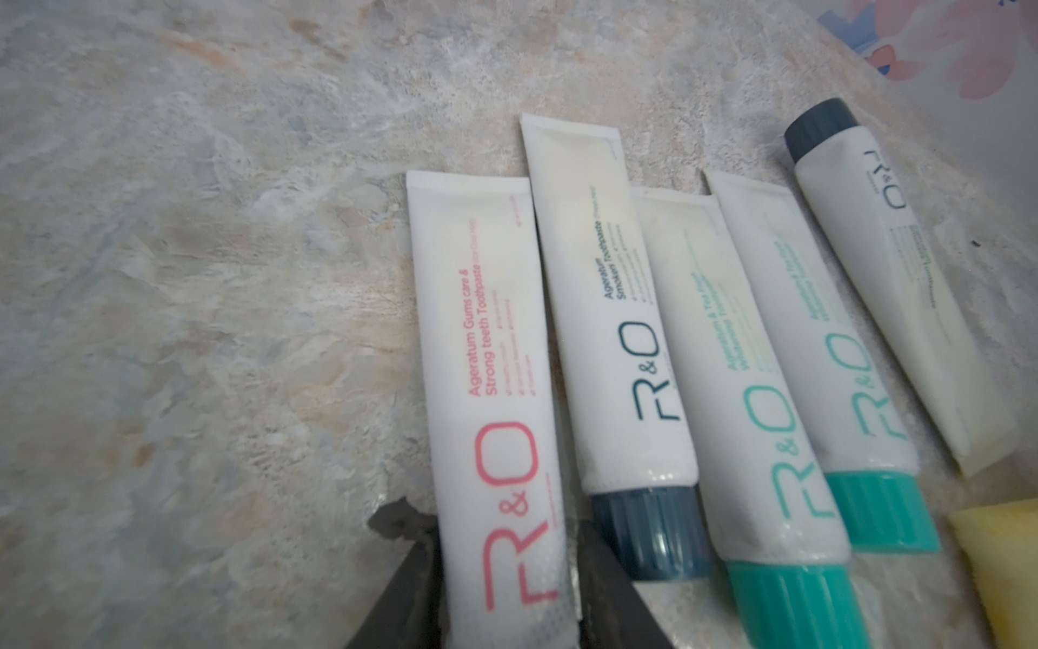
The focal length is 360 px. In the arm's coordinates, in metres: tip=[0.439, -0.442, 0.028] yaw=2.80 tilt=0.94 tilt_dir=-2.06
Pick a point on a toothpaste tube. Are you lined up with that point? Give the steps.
Toothpaste tube: pixel (483, 338)
Where the gripper would land if lowered vertically: (513, 532)
Error right in the image: about -0.011 m
Error up in the image: about 0.047 m
Image right, in the arm's axes = (cos(yaw), sin(yaw)) = (cos(2.80), sin(2.80)) = (-0.942, 0.335)
Image up, in the arm's axes = (-sin(yaw), cos(yaw)) = (-0.335, -0.942)
Move = error right * image right + error up * image up = -0.011 * (-0.942, 0.335) + 0.047 * (-0.335, -0.942) = (-0.005, -0.048) m
Goal = tip + move = (0.439, -0.442) + (-0.005, -0.048) = (0.434, -0.490) m
Distance to move = sqrt((-0.005)^2 + (-0.048)^2) = 0.048 m
Lined up (within 0.02 m)? 0.048 >= 0.02, so no
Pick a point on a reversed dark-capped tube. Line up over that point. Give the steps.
Reversed dark-capped tube: pixel (876, 271)
Where the gripper would land if lowered vertically: (513, 532)
Error right in the image: about 0.173 m
Error up in the image: about 0.100 m
Image right, in the arm's axes = (cos(yaw), sin(yaw)) = (cos(2.80), sin(2.80)) = (-0.942, 0.335)
Image up, in the arm's axes = (-sin(yaw), cos(yaw)) = (-0.335, -0.942)
Move = error right * image right + error up * image up = 0.173 * (-0.942, 0.335) + 0.100 * (-0.335, -0.942) = (-0.196, -0.036) m
Goal = tip + move = (0.439, -0.442) + (-0.196, -0.036) = (0.243, -0.478) m
Distance to move = sqrt((-0.196)^2 + (-0.036)^2) = 0.199 m
Already lined up (within 0.02 m)? 0.199 >= 0.02, so no
